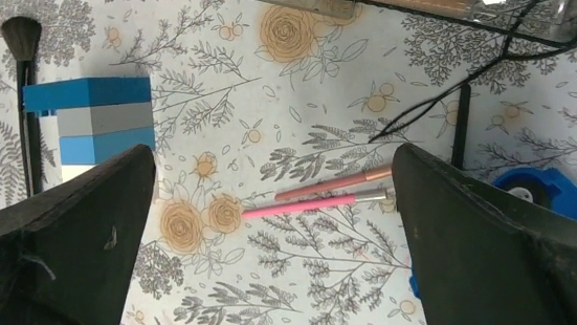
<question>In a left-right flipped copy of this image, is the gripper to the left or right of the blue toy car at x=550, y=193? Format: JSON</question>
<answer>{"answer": "right"}</answer>
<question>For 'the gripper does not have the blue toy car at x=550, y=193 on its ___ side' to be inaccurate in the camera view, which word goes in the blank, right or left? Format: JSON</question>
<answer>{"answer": "right"}</answer>
